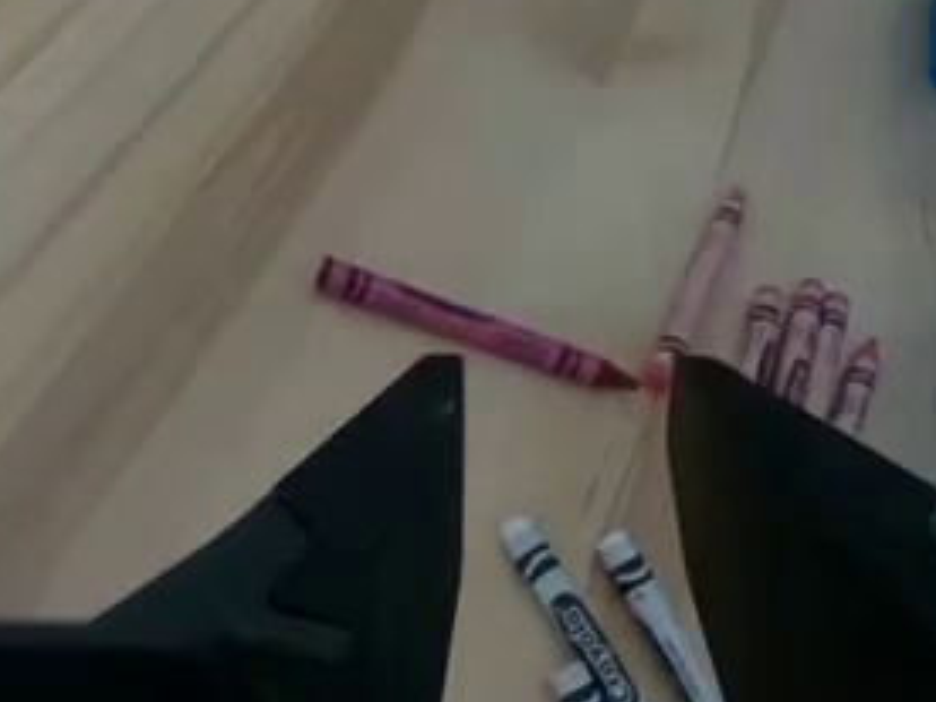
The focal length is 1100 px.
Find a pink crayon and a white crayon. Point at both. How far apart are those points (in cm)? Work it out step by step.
Pink crayon: pixel (351, 283), depth ≈ 29.4 cm
White crayon: pixel (578, 690), depth ≈ 24.6 cm
Gap across the image ≈ 10.5 cm
Depth gap = 29.4 − 24.6 = 4.8 cm
Distance = √(gap across the image² + depth gap²) = √(10.5² + 4.8²) = 11.5 cm
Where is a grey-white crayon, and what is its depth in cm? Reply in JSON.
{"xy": [530, 554], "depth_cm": 26.3}
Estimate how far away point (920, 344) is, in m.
0.355
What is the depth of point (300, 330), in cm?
28.2
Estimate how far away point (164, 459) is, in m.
0.250
